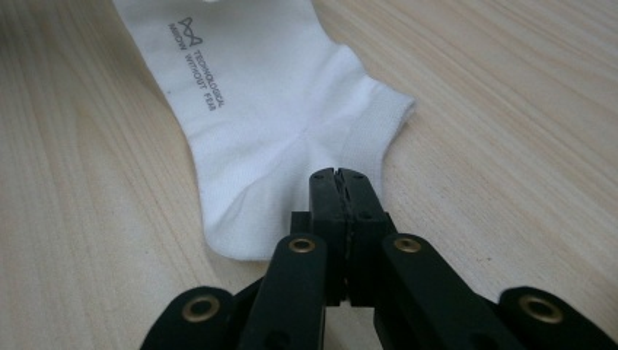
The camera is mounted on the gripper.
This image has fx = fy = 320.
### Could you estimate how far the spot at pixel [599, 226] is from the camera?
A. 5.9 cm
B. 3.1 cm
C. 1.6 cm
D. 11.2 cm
D

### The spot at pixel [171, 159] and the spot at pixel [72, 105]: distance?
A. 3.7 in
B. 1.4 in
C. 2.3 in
C

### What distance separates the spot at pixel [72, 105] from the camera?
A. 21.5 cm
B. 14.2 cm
B

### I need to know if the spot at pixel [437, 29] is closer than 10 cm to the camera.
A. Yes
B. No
B

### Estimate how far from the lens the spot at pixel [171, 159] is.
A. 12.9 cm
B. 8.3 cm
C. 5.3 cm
A

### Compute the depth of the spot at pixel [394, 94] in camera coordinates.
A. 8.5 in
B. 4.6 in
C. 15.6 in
B

